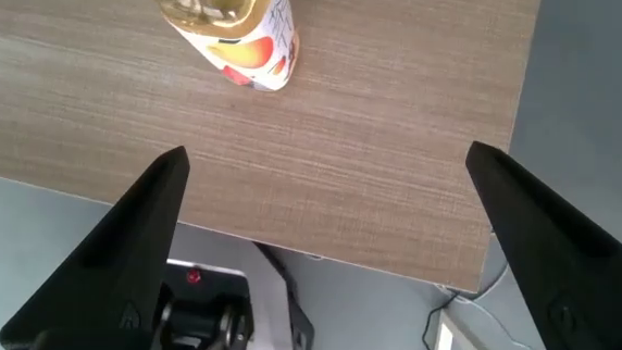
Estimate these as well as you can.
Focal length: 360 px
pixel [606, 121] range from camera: 101.6 centimeters
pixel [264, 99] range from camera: 31.2 centimeters
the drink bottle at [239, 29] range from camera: 19.3 centimeters
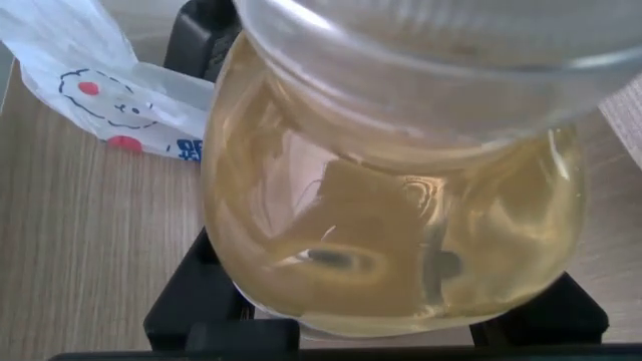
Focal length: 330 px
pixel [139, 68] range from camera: 22.0 centimeters
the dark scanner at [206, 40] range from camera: 26.9 centimeters
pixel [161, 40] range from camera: 32.1 centimeters
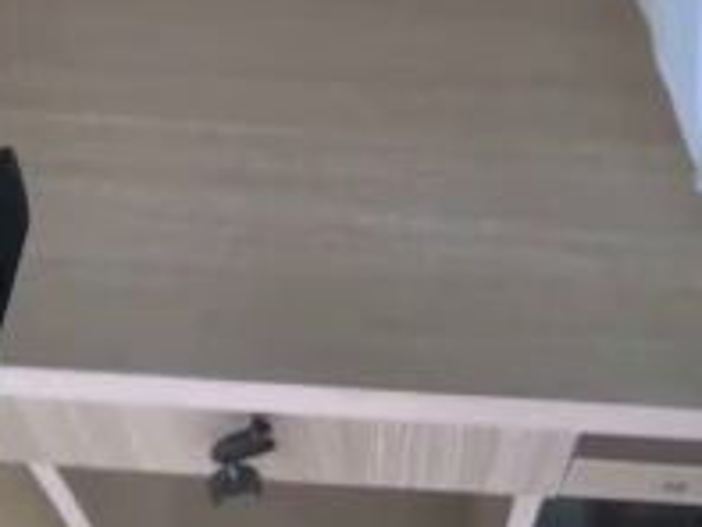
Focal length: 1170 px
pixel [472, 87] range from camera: 55.1 centimeters
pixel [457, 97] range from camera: 54.8 centimeters
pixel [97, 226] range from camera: 50.6 centimeters
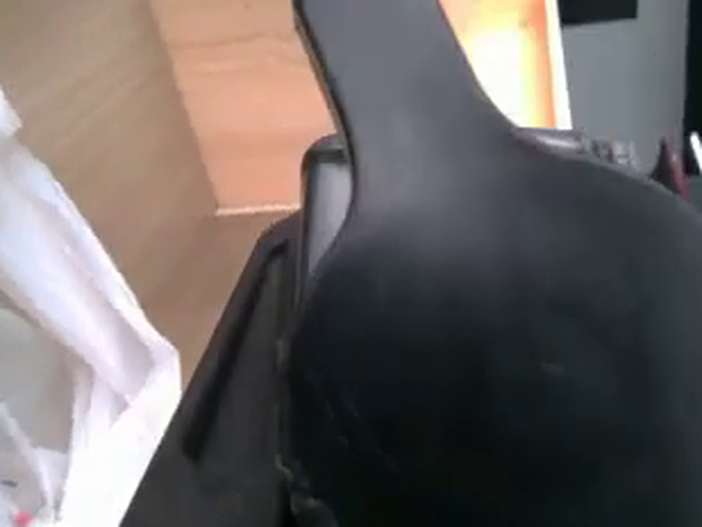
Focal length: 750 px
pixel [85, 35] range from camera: 66.4 centimeters
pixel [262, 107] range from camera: 82.8 centimeters
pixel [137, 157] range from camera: 75.3 centimeters
